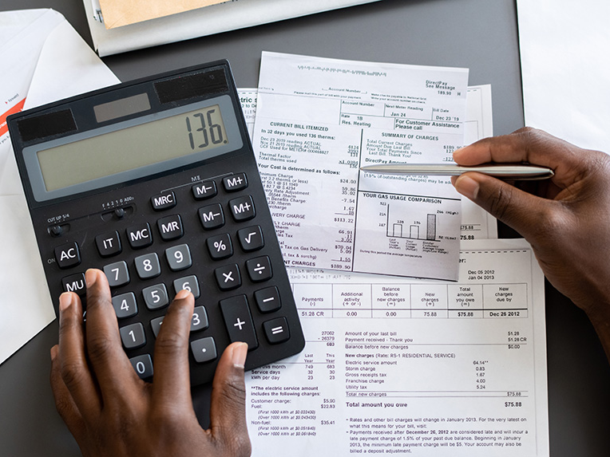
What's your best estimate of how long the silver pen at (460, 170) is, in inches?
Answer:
5.3 inches
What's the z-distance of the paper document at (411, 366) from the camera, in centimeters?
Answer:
50.4 centimeters
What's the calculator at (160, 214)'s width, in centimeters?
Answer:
17.1 centimeters
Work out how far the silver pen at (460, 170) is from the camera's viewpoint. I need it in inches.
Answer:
19.4 inches
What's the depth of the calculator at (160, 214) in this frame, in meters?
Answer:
0.483 meters
